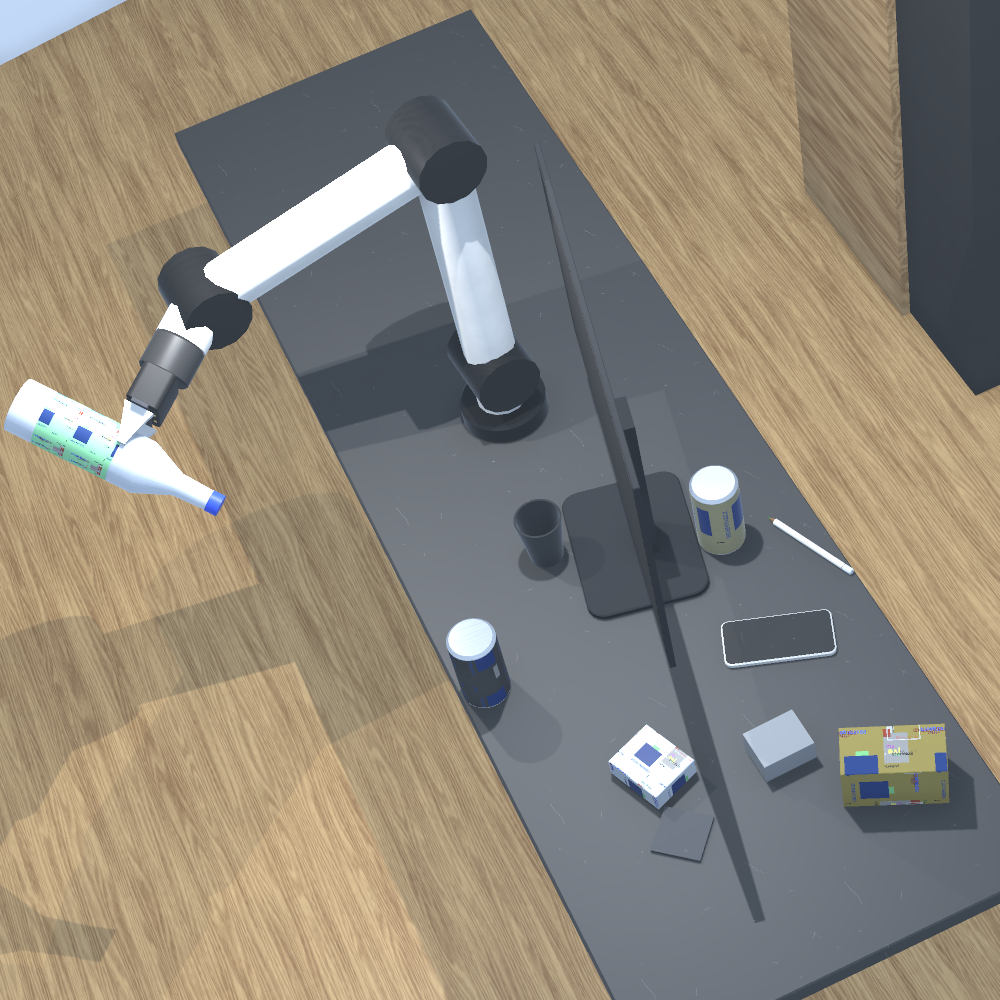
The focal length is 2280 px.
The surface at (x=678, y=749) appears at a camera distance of 2.9 meters.
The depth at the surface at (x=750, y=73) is 4.7 meters.
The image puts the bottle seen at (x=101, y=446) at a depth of 3.0 meters.
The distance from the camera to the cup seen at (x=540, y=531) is 3.2 meters.
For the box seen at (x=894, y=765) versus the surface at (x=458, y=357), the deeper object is the surface at (x=458, y=357).
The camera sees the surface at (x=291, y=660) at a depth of 4.0 meters.
